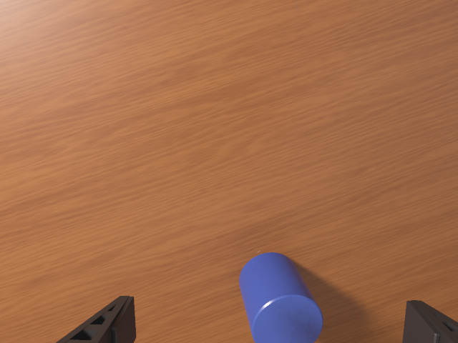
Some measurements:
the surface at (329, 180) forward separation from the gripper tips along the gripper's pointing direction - 0.139 m
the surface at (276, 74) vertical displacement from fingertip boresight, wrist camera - 0.094 m up
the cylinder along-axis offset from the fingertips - 0.082 m
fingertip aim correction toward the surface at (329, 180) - 0.056 m right; 0.020 m up
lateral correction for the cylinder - right
